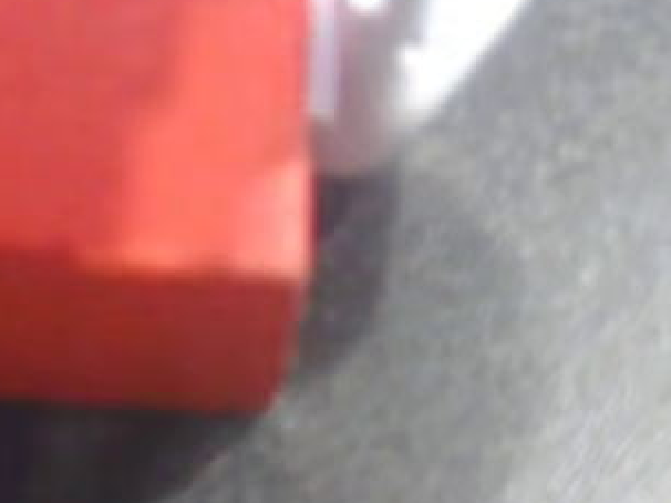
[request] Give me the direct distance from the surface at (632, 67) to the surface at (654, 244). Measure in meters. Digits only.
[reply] 0.019
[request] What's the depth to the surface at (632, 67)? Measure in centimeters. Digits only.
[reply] 14.3
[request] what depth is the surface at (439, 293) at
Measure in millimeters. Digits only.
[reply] 132
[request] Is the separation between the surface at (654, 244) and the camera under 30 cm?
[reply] yes
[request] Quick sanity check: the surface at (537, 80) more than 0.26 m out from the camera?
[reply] no
